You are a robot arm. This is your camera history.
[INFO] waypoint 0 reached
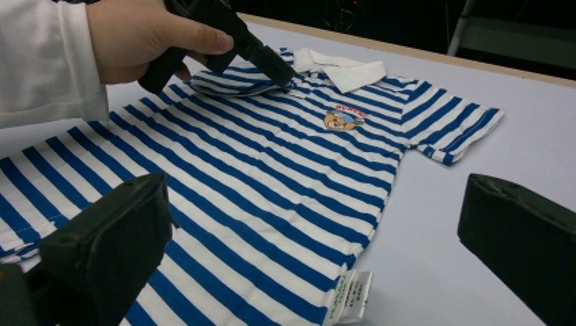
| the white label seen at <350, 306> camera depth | 0.140m |
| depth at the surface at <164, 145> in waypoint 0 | 0.269m |
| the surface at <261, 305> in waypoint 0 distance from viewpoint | 0.162m |
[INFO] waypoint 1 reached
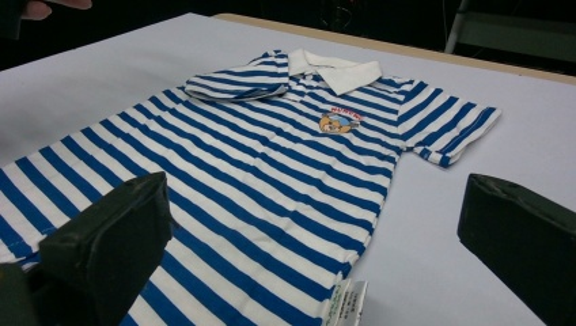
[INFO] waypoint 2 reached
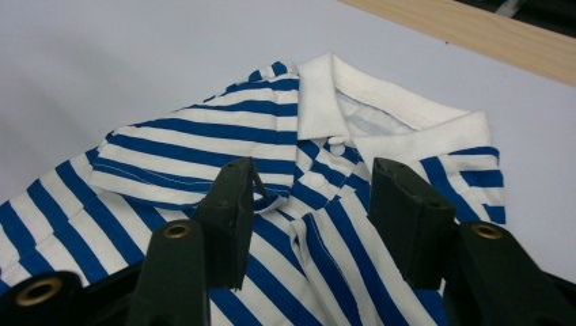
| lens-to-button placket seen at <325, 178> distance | 0.170m |
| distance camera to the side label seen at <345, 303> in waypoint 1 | 0.143m |
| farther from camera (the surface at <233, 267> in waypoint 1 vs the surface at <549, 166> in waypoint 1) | the surface at <549, 166> in waypoint 1 |
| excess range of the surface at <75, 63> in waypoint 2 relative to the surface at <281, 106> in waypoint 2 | 0.058m |
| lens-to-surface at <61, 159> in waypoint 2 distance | 0.193m |
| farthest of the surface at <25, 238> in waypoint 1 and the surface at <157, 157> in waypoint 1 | the surface at <157, 157> in waypoint 1 |
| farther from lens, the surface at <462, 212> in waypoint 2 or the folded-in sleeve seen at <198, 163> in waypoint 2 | the folded-in sleeve seen at <198, 163> in waypoint 2 |
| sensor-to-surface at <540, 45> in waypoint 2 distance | 0.260m |
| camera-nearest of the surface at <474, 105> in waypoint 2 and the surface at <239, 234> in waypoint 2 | the surface at <239, 234> in waypoint 2 |
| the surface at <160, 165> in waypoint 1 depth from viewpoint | 0.255m |
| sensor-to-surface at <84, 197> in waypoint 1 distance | 0.229m |
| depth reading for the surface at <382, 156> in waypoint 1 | 0.248m |
